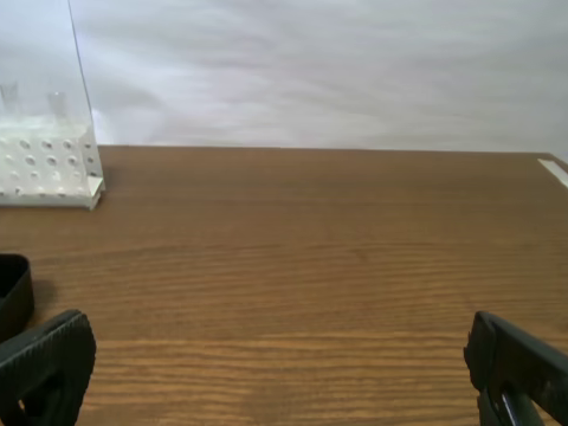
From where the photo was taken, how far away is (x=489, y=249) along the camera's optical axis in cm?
43.1

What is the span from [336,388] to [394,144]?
47.3cm

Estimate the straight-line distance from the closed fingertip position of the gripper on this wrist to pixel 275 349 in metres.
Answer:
0.214

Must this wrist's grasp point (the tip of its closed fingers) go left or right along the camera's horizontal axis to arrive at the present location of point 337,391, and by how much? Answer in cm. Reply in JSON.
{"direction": "right", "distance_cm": 3.8}

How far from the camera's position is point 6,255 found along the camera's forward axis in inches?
11.73

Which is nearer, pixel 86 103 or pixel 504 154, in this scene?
pixel 86 103

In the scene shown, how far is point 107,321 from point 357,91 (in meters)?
0.471

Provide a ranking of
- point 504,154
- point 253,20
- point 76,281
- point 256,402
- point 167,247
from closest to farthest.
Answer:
1. point 256,402
2. point 76,281
3. point 167,247
4. point 253,20
5. point 504,154

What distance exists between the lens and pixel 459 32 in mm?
560

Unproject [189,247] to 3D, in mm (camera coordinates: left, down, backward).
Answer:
(97, 36, -398)

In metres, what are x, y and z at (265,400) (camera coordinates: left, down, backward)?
(0.013, 0.128, -0.261)

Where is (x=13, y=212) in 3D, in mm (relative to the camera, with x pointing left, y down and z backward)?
(305, -1, -429)

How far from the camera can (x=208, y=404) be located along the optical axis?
0.839ft

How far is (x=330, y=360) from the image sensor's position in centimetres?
29.2

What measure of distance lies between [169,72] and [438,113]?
1.386 ft

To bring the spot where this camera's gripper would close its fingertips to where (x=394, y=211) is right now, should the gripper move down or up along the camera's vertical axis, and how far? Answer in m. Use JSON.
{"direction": "up", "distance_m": 0.032}

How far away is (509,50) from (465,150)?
166 mm

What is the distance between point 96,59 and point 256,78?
8.78 inches

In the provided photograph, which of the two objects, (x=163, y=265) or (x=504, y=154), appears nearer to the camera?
(x=163, y=265)

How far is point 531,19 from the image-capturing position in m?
0.560

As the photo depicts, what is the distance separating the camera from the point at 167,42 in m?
0.529

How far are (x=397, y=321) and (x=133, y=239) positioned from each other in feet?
0.896

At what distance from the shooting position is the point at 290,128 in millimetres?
618

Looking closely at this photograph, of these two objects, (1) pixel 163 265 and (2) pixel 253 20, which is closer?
(1) pixel 163 265

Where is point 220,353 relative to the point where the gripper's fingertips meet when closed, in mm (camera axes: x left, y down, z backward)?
(48, 76, -193)

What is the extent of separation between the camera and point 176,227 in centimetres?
42.7

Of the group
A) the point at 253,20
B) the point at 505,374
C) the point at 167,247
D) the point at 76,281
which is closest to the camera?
the point at 505,374
